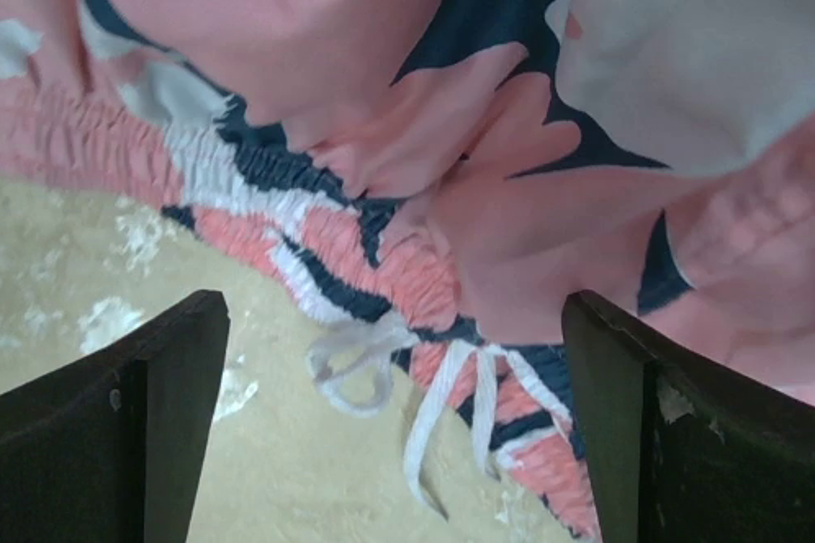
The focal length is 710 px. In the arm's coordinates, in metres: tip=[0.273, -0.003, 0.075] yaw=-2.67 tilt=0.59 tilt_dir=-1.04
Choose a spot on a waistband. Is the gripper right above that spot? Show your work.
Waistband: at (352, 247)
Where the gripper would land: (402, 246)
Offset right in the picture ~ -0.013 m
Offset up in the picture ~ -0.002 m
Picture right, in the arm's axes = (cos(yaw), sin(yaw)) = (cos(-2.67), sin(-2.67)) = (-0.891, -0.454)
Picture up, in the arm's axes = (-sin(yaw), cos(yaw)) = (0.454, -0.891)
Move = offset right * picture right + offset up * picture up = -0.013 * (-0.891, -0.454) + (-0.002) * (0.454, -0.891) = (0.011, 0.008) m
New position = tip + move = (0.273, -0.003) + (0.011, 0.008) = (0.284, 0.005) m
Distance to move = sqrt(0.011**2 + 0.008**2) = 0.014 m
Lined up (within 0.02 m)? 0.014 < 0.02, so yes
